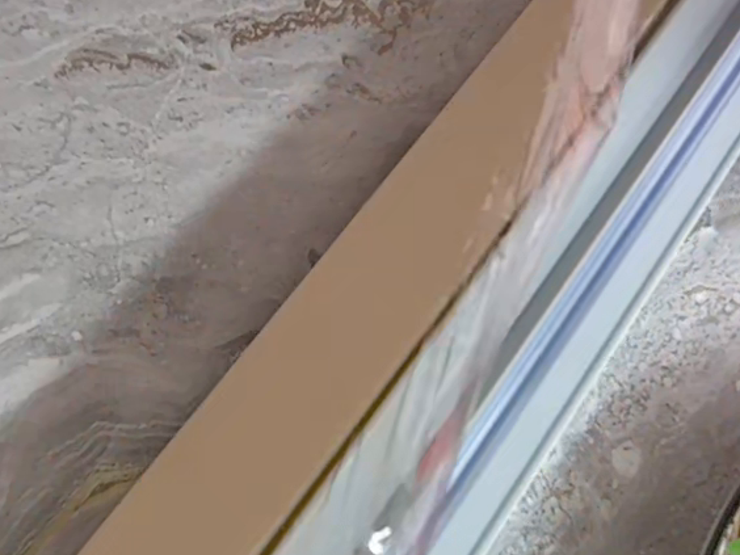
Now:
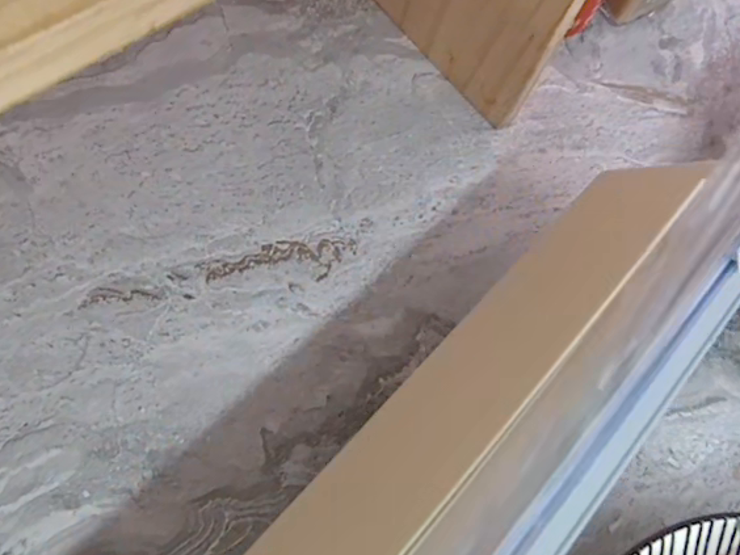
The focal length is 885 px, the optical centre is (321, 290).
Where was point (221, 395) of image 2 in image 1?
[255, 204]
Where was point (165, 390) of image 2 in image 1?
[180, 195]
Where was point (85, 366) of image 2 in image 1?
[68, 159]
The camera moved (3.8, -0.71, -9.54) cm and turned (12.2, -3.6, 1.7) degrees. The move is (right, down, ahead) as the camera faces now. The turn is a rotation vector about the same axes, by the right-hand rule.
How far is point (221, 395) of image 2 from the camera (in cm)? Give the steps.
In image 1: (255, 204)
Lens distortion: small
With the camera's turn undone = (255, 204) rotated by (-12.2, 3.6, -1.7) degrees = (311, 394)
Shift in x = 311 - 221 = 90 px
Pixels from centre = 311 - 321 = -10 px
Depth = (focal length * move right - pixels from centre * move ahead) / shift = (885 * 3.8 - (-10) * (-9.54)) / 90 = (3363 - 95.4) / 90 = 3267.6 / 90 = 36.3 cm
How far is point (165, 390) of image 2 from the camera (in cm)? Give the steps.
In image 1: (180, 195)
Lens distortion: small
With the camera's turn undone = (180, 195) rotated by (-12.2, 3.6, -1.7) degrees = (237, 388)
Shift in x = 237 - 165 = 72 px
Pixels from centre = 237 - 321 = -84 px
Depth = (focal length * move right - pixels from centre * move ahead) / shift = (885 * 3.8 - (-84) * (-9.54)) / 72 = (3363 - 801.36) / 72 = 2561.64 / 72 = 35.6 cm
